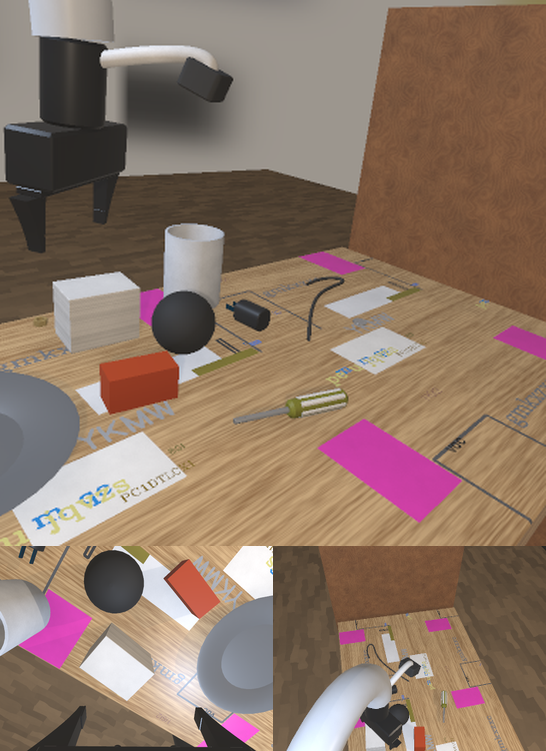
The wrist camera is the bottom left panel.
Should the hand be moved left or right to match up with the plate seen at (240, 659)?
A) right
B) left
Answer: A
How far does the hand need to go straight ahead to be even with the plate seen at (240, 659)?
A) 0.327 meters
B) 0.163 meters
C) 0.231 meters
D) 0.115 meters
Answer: D
